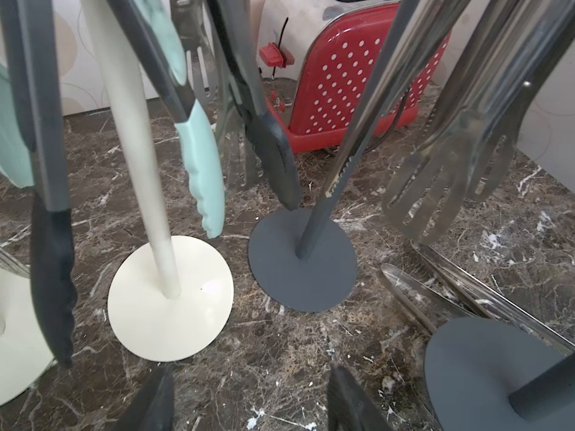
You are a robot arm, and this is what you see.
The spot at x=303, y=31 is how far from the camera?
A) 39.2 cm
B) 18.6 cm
A) 39.2 cm
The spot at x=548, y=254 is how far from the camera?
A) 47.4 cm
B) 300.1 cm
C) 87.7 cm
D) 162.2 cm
A) 47.4 cm
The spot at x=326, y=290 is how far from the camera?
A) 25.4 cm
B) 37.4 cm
B) 37.4 cm
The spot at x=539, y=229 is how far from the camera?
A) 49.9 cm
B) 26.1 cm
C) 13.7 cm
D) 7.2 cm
A) 49.9 cm
